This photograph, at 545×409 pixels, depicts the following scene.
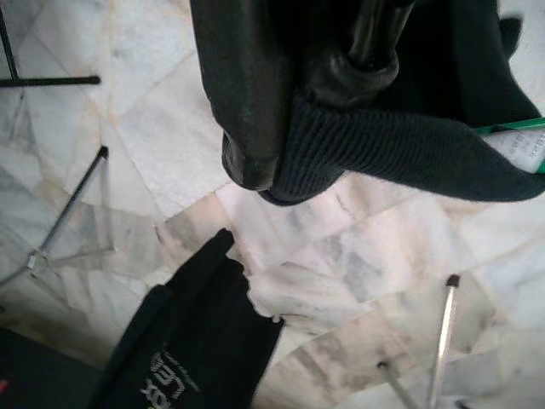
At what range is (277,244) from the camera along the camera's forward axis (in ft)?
3.329

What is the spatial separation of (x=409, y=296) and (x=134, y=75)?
95.9 centimetres

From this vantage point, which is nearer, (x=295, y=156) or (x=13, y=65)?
(x=295, y=156)

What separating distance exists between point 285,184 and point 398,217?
0.854 metres

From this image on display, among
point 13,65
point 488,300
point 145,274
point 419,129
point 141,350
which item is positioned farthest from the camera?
point 145,274

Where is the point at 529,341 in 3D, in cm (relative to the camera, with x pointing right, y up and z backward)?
(72.3, -36.1, -94.8)

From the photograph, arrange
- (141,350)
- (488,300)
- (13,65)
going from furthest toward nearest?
(488,300), (13,65), (141,350)

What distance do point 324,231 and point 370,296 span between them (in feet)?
0.853

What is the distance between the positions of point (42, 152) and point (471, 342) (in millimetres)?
1454

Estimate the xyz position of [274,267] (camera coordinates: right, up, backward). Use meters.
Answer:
(0.008, -0.171, -1.063)

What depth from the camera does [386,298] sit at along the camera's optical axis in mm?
1005

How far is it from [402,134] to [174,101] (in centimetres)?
89.0

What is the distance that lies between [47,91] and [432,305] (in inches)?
49.37

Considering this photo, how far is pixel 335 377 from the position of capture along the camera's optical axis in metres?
1.261

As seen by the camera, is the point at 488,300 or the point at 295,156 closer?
the point at 295,156

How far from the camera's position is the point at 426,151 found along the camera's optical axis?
2.80 inches

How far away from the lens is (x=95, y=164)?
37.99 inches

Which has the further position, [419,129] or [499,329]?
[499,329]

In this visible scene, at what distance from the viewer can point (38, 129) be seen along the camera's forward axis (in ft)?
3.400

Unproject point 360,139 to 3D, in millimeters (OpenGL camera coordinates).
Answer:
(17, 14, -66)

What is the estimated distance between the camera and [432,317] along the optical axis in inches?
39.16

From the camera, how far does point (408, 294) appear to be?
38.43 inches

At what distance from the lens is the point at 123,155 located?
995mm
